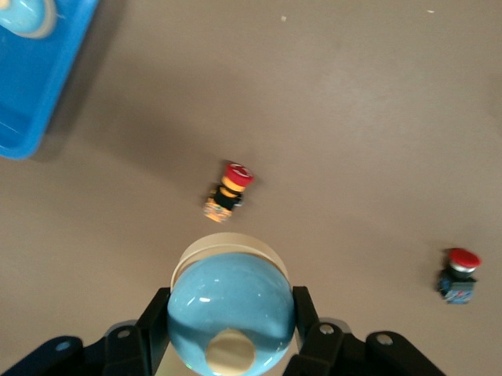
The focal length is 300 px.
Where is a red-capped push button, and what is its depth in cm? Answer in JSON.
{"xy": [227, 192], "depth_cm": 39.4}
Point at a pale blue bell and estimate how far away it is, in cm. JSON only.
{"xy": [231, 302], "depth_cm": 11.9}
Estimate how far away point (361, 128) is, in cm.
38.8
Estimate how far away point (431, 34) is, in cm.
34.9
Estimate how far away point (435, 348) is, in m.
0.51
